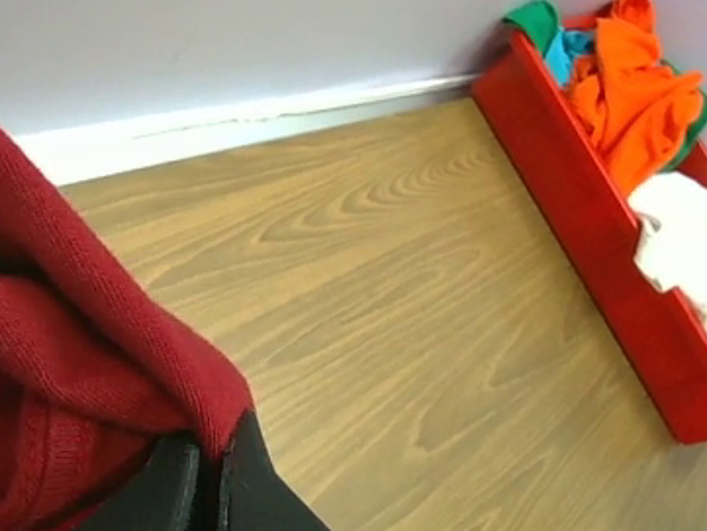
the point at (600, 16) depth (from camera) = 898 mm.
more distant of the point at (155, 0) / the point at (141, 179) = The point at (141, 179).
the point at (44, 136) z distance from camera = 427 mm.
